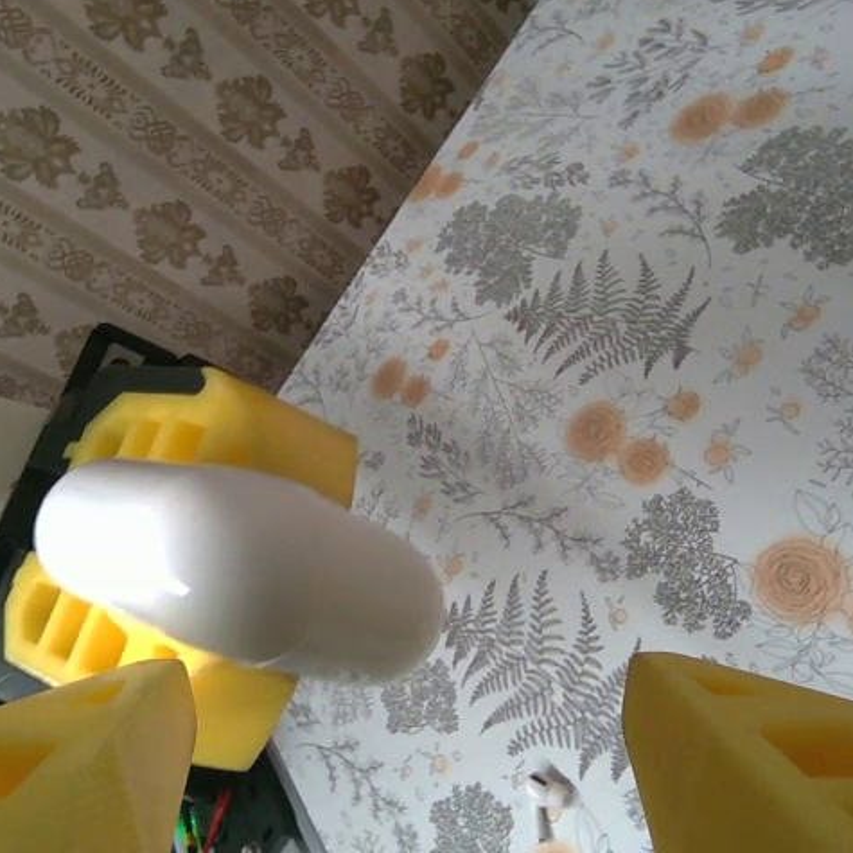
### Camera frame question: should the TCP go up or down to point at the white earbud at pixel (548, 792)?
down

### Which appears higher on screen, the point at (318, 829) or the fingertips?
the fingertips

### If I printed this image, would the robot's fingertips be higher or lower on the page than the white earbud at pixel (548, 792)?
higher

